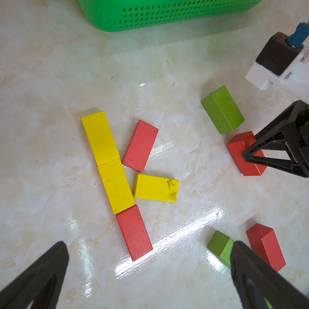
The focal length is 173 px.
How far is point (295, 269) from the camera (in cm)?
31.0
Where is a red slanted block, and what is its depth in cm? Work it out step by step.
Position in the image: (140, 146)
Edges: (131, 167), (149, 124)
Apparent span = √((149 − 131)² + (167 − 124)²) = 47 px
Actual span ≈ 6.0 cm
Depth = focal length × actual span ÷ apparent span = 173 × 6.0 ÷ 47 = 22.1 cm
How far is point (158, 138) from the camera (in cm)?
25.3
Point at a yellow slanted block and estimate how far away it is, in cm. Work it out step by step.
Position in the image: (155, 188)
Edges: (135, 185), (178, 191)
Apparent span = √((178 − 135)² + (191 − 185)²) = 43 px
Actual span ≈ 6.1 cm
Depth = focal length × actual span ÷ apparent span = 173 × 6.1 ÷ 43 = 24.5 cm
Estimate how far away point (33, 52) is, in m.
0.215
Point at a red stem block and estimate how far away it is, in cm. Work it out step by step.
Position in the image: (134, 232)
Edges: (126, 209), (143, 255)
Apparent span = √((143 − 126)² + (255 − 209)²) = 49 px
Actual span ≈ 6.0 cm
Depth = focal length × actual span ÷ apparent span = 173 × 6.0 ÷ 49 = 21.2 cm
